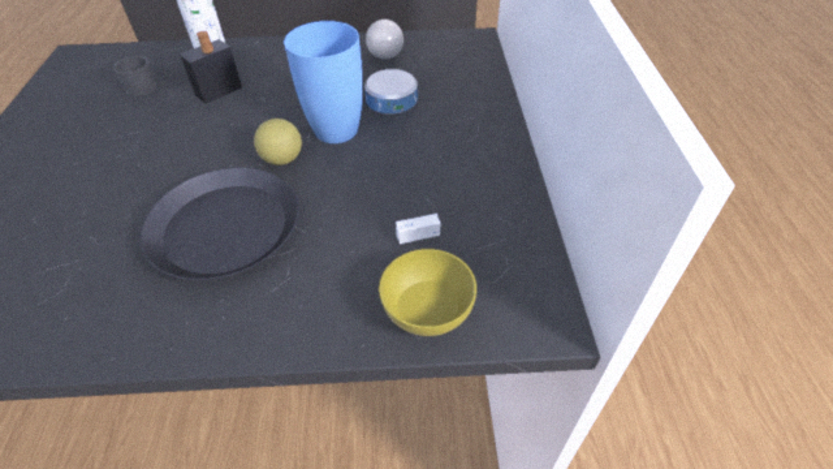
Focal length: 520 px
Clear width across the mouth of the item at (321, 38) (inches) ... 3.8 inches
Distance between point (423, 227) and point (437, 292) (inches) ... 3.6 inches
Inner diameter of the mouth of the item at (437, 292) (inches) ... 3.9 inches
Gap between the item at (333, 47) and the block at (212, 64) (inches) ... 6.6 inches
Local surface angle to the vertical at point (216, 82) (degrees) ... 0 deg
